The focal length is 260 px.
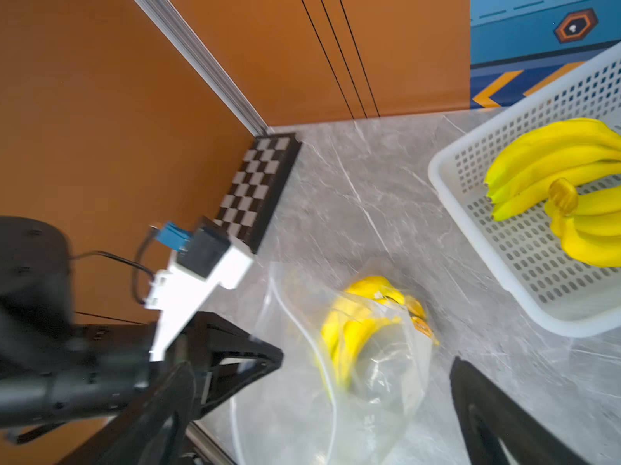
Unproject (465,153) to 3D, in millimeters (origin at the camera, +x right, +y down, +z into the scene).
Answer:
(236, -112, 381)

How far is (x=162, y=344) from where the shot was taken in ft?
0.619

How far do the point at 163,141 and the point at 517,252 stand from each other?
769mm

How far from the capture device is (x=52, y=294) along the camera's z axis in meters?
0.143

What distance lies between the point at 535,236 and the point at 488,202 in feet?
0.263

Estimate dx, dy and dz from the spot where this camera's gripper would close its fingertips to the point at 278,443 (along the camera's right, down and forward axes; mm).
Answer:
(-56, 274, 341)

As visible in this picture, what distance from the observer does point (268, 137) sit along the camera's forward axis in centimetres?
74.7

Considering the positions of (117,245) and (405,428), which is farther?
(117,245)

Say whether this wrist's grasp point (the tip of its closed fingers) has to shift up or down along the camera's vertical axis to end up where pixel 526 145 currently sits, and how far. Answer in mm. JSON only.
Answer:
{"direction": "up", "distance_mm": 158}

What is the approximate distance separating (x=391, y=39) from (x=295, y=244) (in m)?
0.422

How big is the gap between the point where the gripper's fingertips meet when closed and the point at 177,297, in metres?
0.139

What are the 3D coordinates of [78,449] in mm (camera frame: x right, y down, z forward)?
(-54, 47, 64)

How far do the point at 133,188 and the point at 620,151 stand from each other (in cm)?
85.4

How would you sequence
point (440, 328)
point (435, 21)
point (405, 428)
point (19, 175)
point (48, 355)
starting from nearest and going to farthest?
point (48, 355) → point (405, 428) → point (440, 328) → point (435, 21) → point (19, 175)

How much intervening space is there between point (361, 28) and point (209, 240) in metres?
0.498

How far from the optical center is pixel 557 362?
0.310 meters

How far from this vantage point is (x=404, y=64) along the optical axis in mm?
509

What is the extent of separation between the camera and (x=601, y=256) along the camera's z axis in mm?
292

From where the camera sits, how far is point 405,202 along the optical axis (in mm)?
496

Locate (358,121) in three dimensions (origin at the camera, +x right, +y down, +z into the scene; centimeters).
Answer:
(12.2, -26.3, 65.0)

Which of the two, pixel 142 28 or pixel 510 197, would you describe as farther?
pixel 142 28

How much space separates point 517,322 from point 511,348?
3.4 centimetres

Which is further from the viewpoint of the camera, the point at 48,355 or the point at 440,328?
the point at 440,328

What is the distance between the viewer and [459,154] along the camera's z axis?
380 mm

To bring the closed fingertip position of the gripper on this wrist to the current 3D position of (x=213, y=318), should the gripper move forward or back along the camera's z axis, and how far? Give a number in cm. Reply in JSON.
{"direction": "forward", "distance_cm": 13.8}

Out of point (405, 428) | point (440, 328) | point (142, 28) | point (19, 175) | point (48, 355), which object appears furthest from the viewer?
point (142, 28)

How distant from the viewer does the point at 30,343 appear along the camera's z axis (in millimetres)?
143
